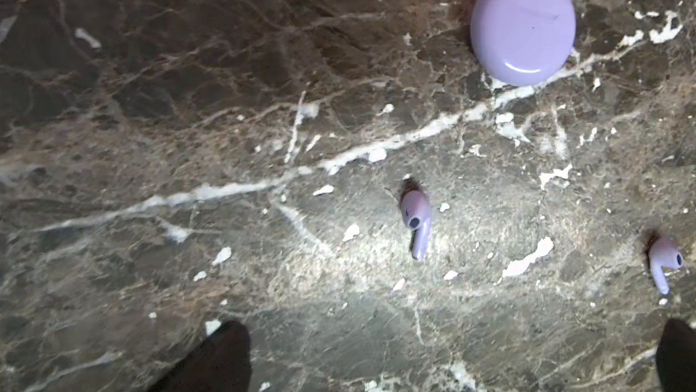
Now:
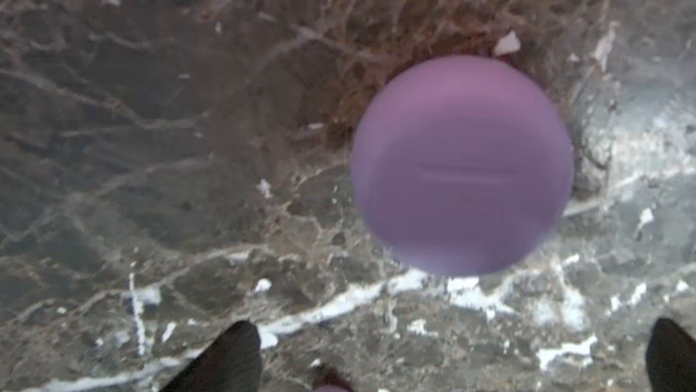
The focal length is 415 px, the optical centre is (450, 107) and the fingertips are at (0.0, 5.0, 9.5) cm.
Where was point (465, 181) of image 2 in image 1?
[533, 20]
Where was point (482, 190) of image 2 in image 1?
[540, 27]
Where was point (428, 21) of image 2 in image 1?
out of view
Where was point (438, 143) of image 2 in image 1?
out of view
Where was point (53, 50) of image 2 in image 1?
out of view
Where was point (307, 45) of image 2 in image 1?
out of view
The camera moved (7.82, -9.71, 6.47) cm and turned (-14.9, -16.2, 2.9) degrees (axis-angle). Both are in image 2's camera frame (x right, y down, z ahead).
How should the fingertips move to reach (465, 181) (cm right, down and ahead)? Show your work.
In image 1: (533, 20)
Lens distortion: small
Without the rotation = (533, 20) rotated by (14.9, 16.2, -2.9) degrees = (675, -129)
Disparity in y = -129 - 181 = -310 px
Pixels from centre = -129 - 107 = -236 px
Depth = (focal length · move down - pixels from centre · move ahead) / disparity = (415 · (-9.71) - (-236) · 6.47) / (-310) = (-4029.65 - (-1526.92)) / (-310) = -2502.73 / (-310) = 8.1 cm
Right of the camera = (x - centre x) · depth / focal length = (465 - 450) · 8.1 / 415 = 0.3 cm
Down from the camera = (y - centre y) · depth / focal length = (181 - 107) · 8.1 / 415 = 1.4 cm
Offset = (right, down, depth) - fingertips = (0.3, 1.4, 8.1) - (0.0, 5.0, 9.5) = (0.3, -3.6, -1.4) cm
Between the fingers? no
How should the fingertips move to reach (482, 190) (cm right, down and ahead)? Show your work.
In image 1: (540, 27)
Lens distortion: small
Without the rotation = (540, 27) rotated by (14.9, 16.2, -2.9) degrees = (684, -121)
Disparity in y = -121 - 190 = -311 px
Pixels from centre = -121 - 107 = -228 px
Depth = (focal length · move down - pixels from centre · move ahead) / disparity = (415 · (-9.71) - (-228) · 6.47) / (-311) = (-4029.65 - (-1475.16)) / (-311) = -2554.49 / (-311) = 8.2 cm
Right of the camera = (x - centre x) · depth / focal length = (482 - 450) · 8.2 / 415 = 0.6 cm
Down from the camera = (y - centre y) · depth / focal length = (190 - 107) · 8.2 / 415 = 1.6 cm
Offset = (right, down, depth) - fingertips = (0.6, 1.6, 8.2) - (0.0, 5.0, 9.5) = (0.6, -3.4, -1.3) cm
Between the fingers? no
